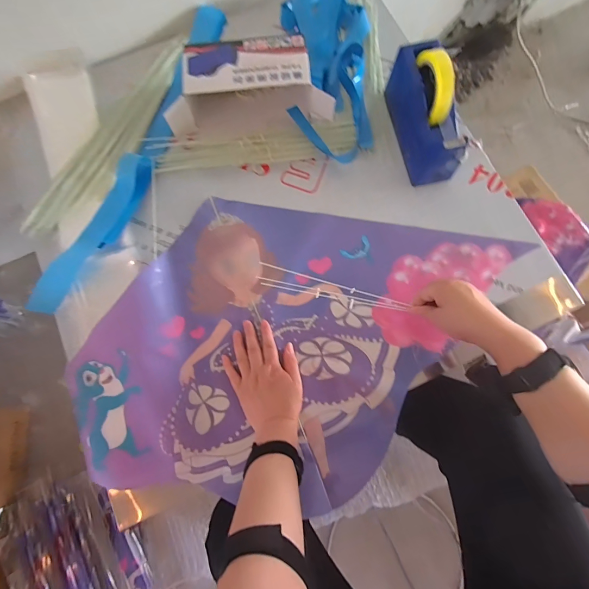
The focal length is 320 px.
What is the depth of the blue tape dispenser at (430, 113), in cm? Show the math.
Opposite edges: (411, 44), (439, 182)
Physical size ≈ 22.8 cm
Apparent size = √((439 - 411)² + (182 - 44)²) = 141 px
Depth = focal length × physical size / apparent size = 320 × 22.8 / 141 = 51.7 cm
